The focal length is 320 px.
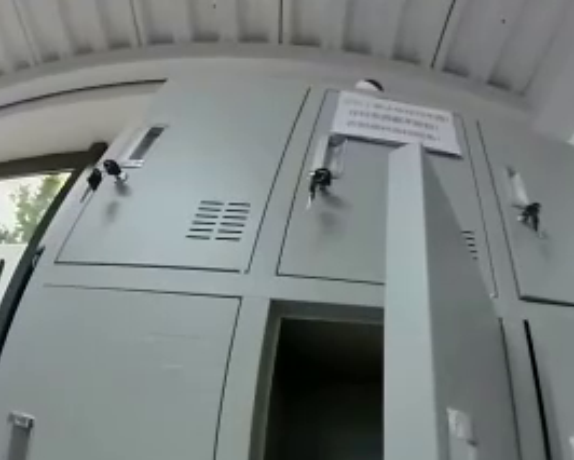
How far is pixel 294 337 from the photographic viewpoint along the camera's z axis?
0.391m

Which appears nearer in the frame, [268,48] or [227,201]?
[227,201]

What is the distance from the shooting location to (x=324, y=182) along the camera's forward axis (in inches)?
17.07

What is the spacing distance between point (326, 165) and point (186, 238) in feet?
0.693

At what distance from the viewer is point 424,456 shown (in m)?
0.081

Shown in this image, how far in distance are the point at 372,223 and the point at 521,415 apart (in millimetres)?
288

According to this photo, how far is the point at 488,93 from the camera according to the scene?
4.651 ft

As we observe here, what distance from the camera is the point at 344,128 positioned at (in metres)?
0.545

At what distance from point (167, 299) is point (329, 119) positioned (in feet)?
1.234

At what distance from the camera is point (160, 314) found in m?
0.353

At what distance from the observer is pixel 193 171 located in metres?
0.500

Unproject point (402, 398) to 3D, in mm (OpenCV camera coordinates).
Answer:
(36, 57, 96)

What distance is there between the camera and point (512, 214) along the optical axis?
0.410 metres

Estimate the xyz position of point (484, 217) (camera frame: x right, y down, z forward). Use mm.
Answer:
(267, -32, 408)

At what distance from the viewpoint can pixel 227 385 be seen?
0.963 ft

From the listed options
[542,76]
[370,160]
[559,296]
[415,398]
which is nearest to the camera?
[415,398]

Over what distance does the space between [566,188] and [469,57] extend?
4.233ft

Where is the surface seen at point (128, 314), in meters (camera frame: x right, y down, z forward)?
(-0.173, 0.079, 0.359)

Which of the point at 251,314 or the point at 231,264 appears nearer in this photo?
the point at 251,314

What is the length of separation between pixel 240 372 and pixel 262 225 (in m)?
0.180

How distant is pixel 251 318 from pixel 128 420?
153mm

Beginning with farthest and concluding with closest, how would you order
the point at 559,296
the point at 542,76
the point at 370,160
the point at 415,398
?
1. the point at 542,76
2. the point at 370,160
3. the point at 559,296
4. the point at 415,398

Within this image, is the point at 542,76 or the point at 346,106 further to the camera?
the point at 542,76
